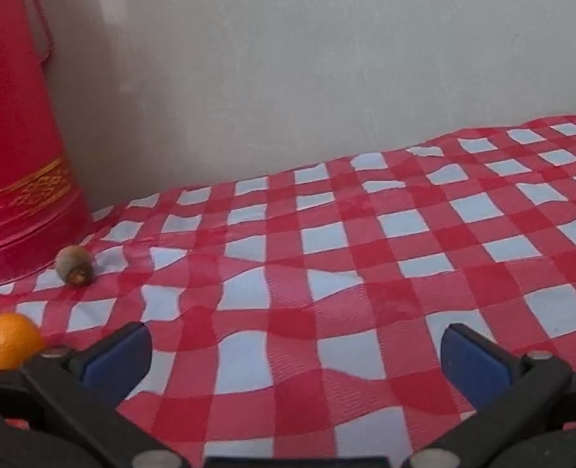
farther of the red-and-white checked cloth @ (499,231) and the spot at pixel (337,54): the spot at pixel (337,54)
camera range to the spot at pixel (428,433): 16.5 cm
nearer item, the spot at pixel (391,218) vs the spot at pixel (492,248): the spot at pixel (492,248)
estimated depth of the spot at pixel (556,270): 23.7 cm
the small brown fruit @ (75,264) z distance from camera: 32.0 cm
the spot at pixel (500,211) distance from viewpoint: 30.7 cm
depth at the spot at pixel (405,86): 44.8 cm
